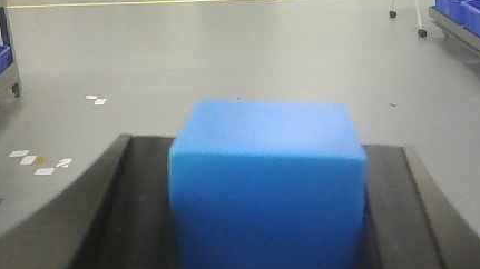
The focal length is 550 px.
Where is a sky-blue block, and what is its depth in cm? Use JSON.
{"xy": [267, 175], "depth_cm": 8.9}
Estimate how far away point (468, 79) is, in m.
2.775
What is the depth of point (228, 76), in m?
2.941
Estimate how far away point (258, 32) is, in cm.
364.7
